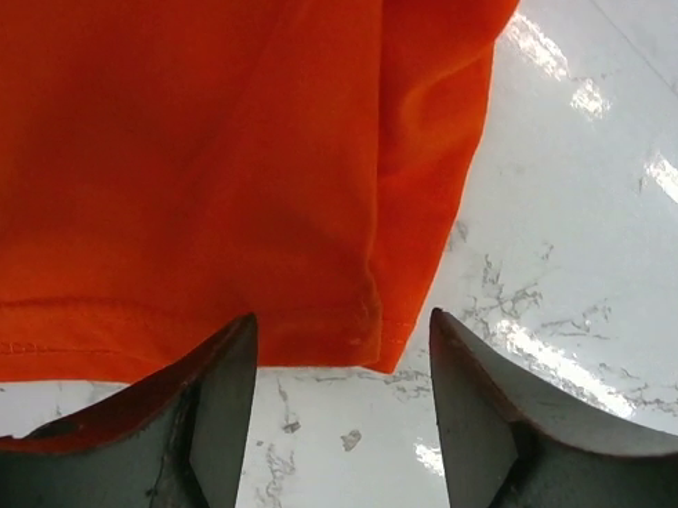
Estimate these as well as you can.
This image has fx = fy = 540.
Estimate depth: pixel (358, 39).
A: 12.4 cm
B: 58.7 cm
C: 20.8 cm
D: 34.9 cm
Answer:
A
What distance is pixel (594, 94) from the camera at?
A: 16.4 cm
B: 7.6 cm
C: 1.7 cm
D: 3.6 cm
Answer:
A
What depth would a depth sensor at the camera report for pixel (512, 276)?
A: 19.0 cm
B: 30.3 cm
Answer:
A
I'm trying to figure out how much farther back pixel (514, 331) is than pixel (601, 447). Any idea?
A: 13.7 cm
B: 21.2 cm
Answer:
A
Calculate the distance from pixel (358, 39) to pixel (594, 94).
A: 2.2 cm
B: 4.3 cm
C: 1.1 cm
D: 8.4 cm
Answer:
D
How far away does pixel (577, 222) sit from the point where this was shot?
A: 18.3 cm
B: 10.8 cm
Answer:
A
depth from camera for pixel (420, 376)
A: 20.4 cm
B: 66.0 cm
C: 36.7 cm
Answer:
A
